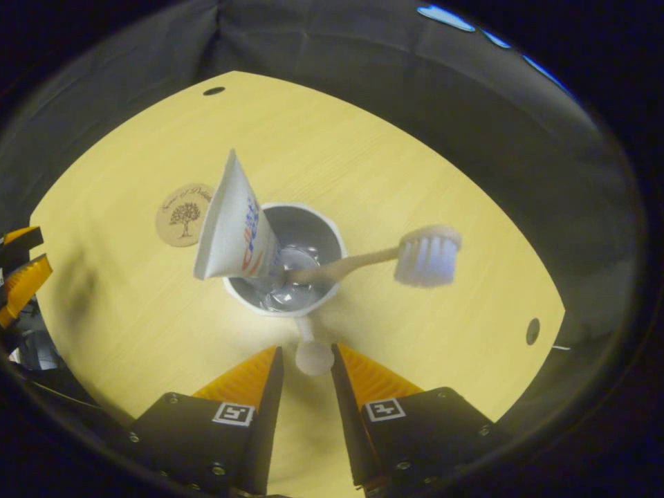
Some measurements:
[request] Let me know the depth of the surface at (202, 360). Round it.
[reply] 19 centimeters
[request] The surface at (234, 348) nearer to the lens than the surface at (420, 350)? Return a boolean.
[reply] True
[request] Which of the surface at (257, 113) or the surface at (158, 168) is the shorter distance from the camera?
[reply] The surface at (158, 168)
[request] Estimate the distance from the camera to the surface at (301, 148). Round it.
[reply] 31 centimeters
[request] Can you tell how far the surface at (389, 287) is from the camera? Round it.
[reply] 26 centimeters
